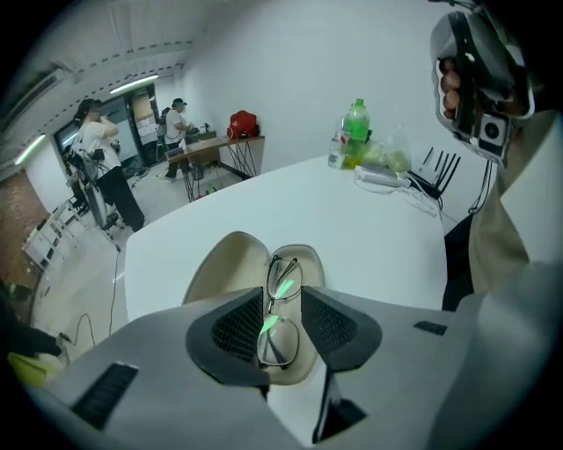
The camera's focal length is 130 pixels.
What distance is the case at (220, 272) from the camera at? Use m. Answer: Roughly 0.160m.
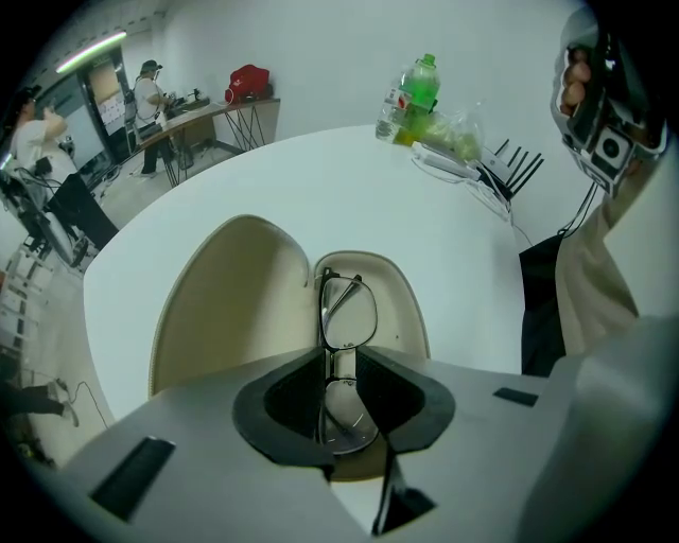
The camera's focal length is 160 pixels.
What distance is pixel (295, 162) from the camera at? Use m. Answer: Roughly 0.249m.
